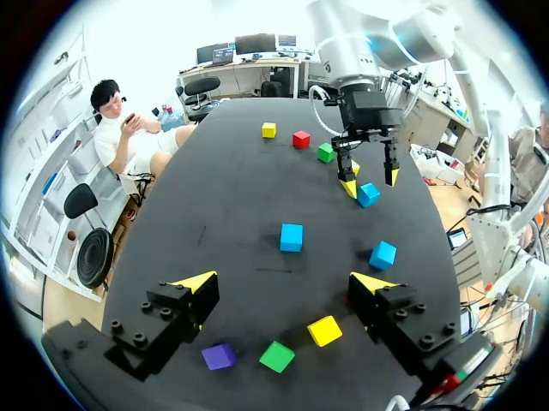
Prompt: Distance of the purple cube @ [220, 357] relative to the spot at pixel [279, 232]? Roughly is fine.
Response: They're about 21 cm apart.

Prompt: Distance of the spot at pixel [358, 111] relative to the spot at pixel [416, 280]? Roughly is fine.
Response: They're about 29 cm apart.

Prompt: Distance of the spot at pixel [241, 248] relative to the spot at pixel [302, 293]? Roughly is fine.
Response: They're about 11 cm apart.

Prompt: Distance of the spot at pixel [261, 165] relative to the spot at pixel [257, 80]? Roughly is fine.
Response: They're about 287 cm apart.

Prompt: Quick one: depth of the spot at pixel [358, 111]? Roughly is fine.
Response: 22 cm.

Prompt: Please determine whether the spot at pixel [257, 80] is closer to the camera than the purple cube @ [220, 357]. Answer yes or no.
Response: no

